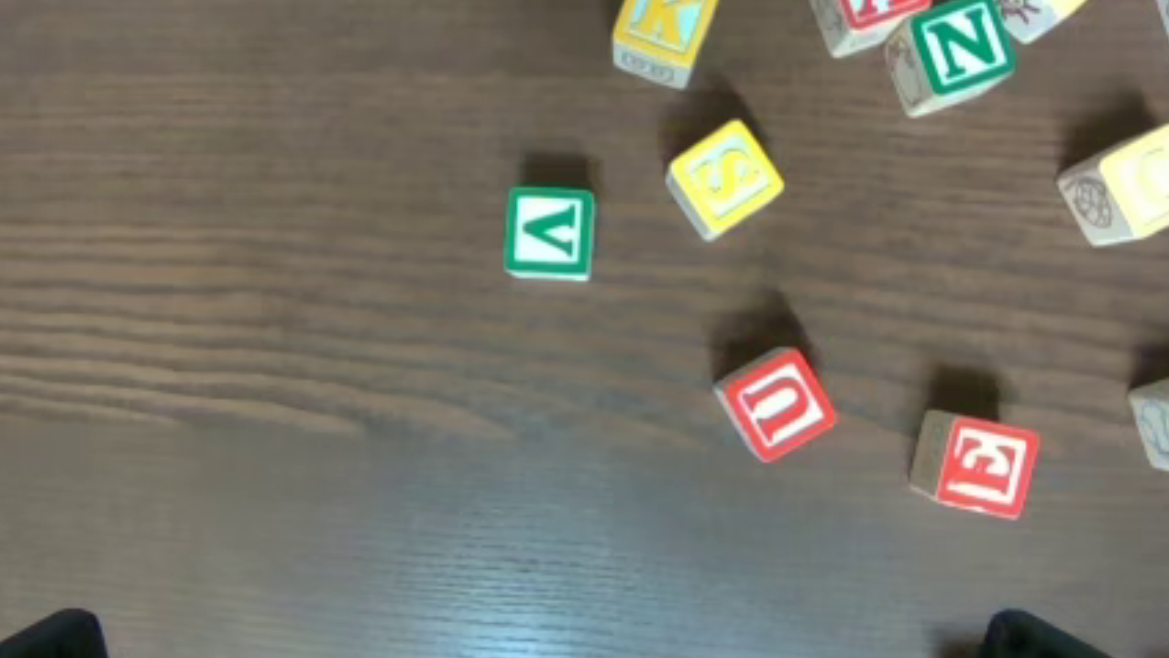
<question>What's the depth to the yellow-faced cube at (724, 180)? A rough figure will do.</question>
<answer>312 mm or so.</answer>
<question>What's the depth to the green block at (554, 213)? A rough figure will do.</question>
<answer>317 mm or so.</answer>
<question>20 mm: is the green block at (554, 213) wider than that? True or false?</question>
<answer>True</answer>
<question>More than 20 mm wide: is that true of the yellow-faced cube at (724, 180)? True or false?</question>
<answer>True</answer>
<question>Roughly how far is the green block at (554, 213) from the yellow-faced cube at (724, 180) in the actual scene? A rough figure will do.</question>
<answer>Around 61 mm.</answer>
